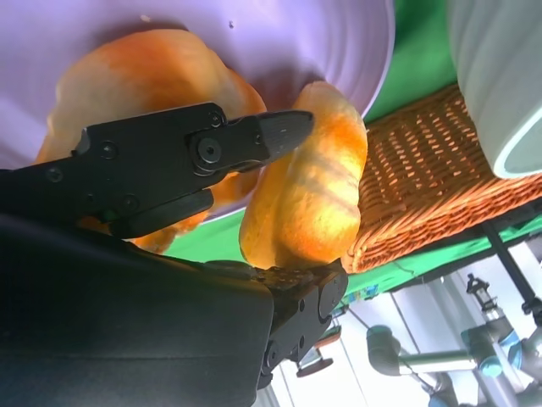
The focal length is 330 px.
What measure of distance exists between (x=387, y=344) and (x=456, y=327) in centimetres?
35.2

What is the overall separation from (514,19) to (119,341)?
0.361 ft

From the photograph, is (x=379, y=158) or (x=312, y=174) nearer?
(x=312, y=174)

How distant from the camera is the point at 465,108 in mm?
229

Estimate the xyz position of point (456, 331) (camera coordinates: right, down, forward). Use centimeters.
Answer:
(80.4, 56.9, 143.9)

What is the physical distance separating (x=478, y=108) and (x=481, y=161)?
0.125 metres

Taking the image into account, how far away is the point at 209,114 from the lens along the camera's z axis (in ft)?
0.354

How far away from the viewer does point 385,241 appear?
0.346m

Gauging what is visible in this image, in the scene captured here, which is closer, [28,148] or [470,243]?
[28,148]

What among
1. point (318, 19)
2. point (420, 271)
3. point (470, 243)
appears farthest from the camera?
point (420, 271)

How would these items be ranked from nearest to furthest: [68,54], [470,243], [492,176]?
[68,54], [492,176], [470,243]

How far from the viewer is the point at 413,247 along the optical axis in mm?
352

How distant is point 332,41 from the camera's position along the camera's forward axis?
15.4 centimetres

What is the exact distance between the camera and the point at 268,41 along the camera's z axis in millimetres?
143

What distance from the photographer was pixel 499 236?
722 mm

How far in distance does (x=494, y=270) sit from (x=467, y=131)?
1869mm

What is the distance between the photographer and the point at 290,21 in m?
0.137

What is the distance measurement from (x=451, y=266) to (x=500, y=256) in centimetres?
44.1

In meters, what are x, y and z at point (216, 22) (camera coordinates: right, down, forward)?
(-0.022, -0.069, 0.125)

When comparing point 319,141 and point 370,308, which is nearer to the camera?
point 319,141

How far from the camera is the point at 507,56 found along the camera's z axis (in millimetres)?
77

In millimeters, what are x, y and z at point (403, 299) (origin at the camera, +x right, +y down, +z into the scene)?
(706, 531, 1795)

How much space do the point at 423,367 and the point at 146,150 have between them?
1447 millimetres
